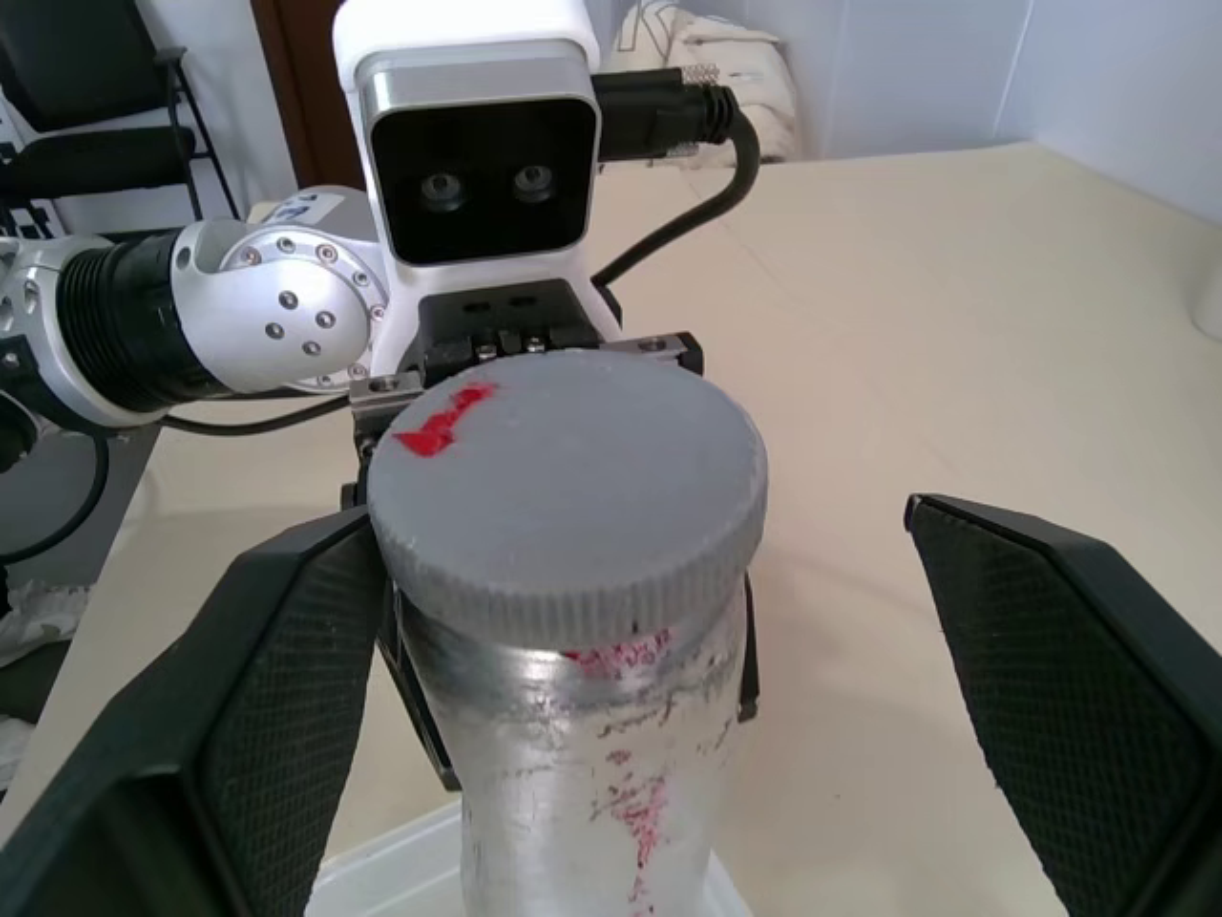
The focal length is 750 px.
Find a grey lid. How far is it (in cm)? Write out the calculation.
Position in the image: (566, 501)
Edges: (369, 500), (764, 500)
Span in pixels = 764 − 369 = 395 px
Physical span ≈ 4.6 cm
Distance = focal length × physical span / span in pixels = 750 × 4.6 / 395 = 8.7 cm
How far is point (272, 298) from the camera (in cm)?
22.6
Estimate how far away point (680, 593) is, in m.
0.078
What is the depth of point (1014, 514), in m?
0.087
